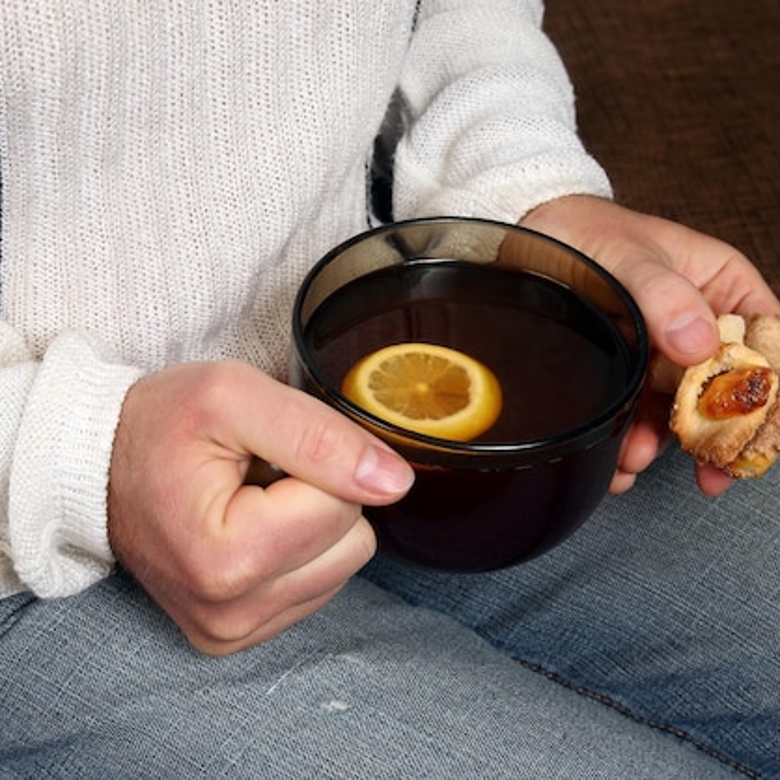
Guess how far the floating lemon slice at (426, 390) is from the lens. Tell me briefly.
719 mm or so.
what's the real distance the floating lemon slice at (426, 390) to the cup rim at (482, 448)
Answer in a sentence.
That's roughly 60 mm.
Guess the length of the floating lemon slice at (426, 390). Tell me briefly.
Somewhere around 53 mm.
